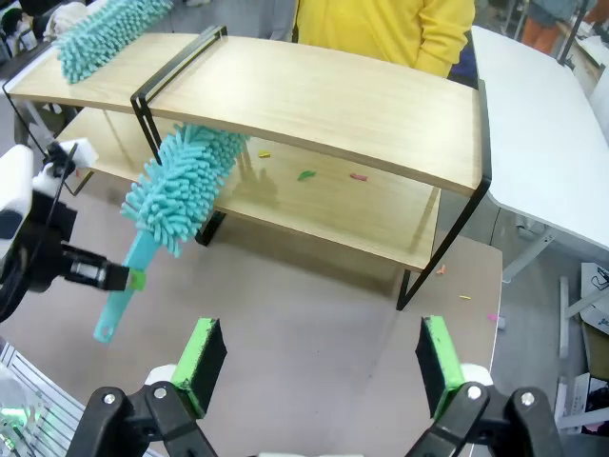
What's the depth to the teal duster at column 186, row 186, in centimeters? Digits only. 40.0
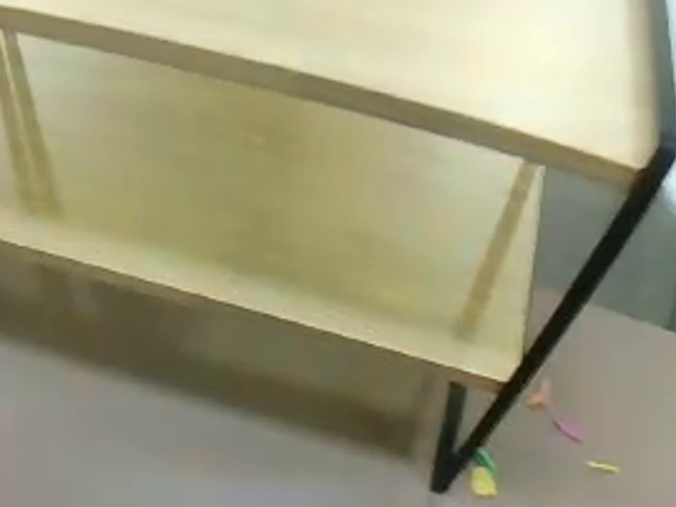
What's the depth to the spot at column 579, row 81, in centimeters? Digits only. 37.0
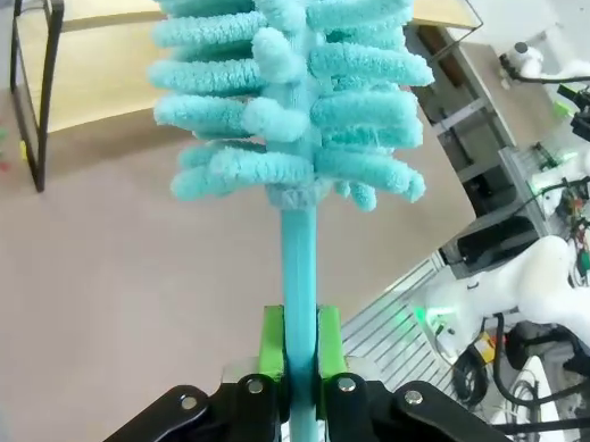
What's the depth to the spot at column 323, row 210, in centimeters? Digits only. 81.5
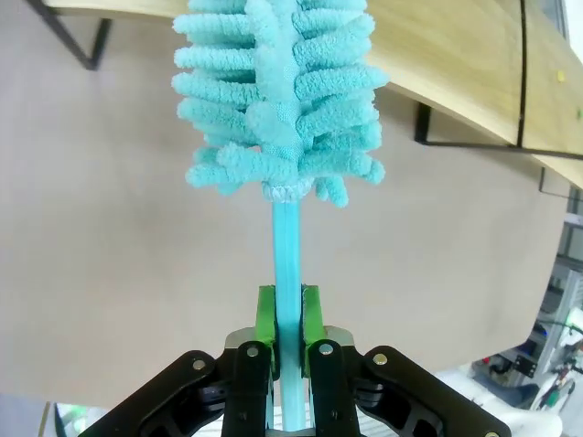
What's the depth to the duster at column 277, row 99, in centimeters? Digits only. 9.2
